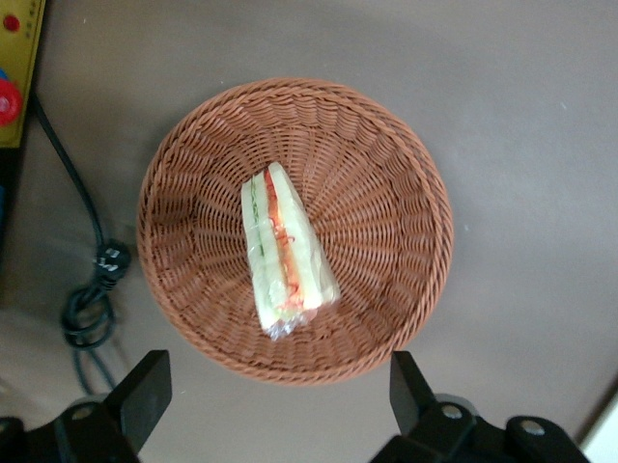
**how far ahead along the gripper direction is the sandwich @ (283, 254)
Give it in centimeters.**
Roughly 14.3 centimeters.

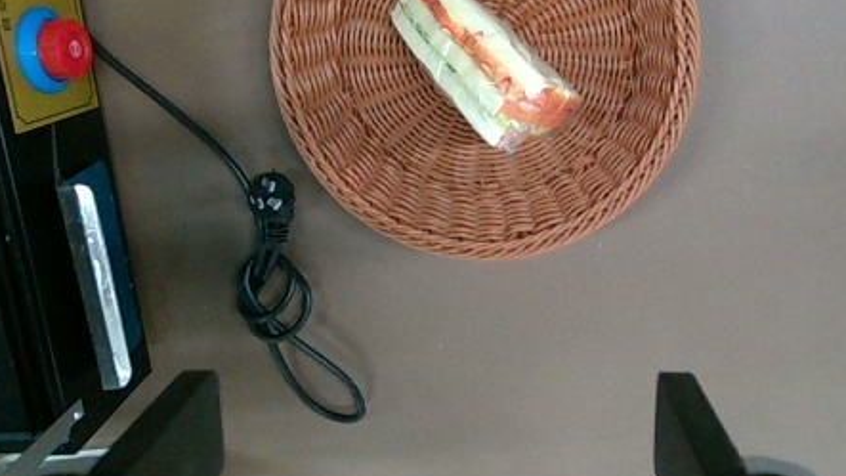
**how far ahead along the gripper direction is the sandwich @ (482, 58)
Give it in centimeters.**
Roughly 30.9 centimeters.

